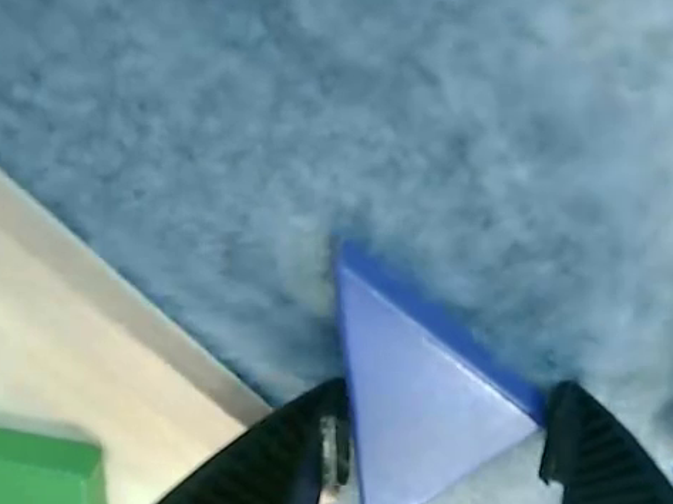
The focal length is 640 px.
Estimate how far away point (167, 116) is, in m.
0.094
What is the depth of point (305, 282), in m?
0.108
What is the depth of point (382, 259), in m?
0.104
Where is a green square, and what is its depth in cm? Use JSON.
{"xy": [14, 497], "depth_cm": 13.0}
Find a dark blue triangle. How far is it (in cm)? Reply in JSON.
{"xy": [438, 409], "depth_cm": 11.0}
